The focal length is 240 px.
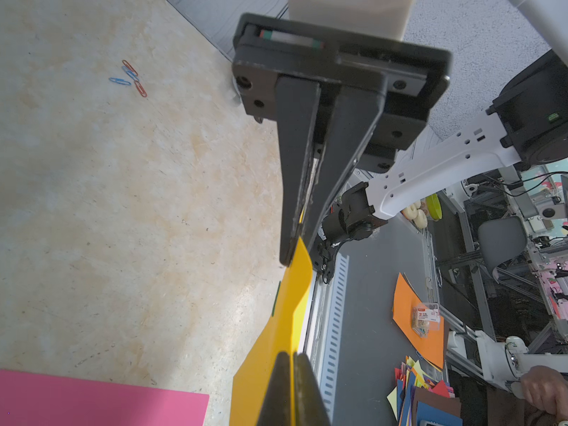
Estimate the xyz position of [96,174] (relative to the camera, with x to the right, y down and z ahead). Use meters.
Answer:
(-0.242, -0.045, 0.311)

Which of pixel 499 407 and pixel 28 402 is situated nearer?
pixel 28 402

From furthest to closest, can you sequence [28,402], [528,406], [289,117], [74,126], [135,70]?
1. [528,406]
2. [135,70]
3. [74,126]
4. [28,402]
5. [289,117]

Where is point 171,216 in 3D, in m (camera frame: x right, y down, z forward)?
(-0.165, 0.006, 0.350)

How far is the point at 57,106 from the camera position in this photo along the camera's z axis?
0.31m

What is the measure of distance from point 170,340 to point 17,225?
198 mm

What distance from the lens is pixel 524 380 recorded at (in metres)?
0.59

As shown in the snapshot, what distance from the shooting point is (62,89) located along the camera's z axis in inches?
12.79

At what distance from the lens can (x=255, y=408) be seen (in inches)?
5.00

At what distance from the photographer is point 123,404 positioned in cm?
24.4

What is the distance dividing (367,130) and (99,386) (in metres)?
0.33

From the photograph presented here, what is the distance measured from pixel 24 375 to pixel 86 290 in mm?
78

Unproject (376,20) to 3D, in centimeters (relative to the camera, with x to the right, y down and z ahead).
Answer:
(4.3, -8.3, 11.5)

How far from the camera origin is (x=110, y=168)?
32.4 centimetres

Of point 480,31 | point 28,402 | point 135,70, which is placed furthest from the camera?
point 480,31

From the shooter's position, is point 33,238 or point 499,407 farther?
point 499,407

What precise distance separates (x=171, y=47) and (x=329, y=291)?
1.787ft

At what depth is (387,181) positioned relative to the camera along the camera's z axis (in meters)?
0.40

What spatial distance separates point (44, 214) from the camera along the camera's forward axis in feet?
0.87

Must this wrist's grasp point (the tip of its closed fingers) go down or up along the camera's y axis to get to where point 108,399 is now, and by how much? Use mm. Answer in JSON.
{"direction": "down", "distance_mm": 127}

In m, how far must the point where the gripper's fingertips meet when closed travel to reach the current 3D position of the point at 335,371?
0.41

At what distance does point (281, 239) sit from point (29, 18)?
0.48 meters

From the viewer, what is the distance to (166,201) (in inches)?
13.93

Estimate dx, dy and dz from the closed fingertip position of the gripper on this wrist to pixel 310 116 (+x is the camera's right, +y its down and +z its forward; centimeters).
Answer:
(1.1, -9.4, 1.2)

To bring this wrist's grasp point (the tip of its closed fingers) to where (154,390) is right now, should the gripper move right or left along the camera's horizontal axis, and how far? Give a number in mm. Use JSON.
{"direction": "left", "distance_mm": 149}

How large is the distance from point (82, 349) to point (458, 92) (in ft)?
2.68
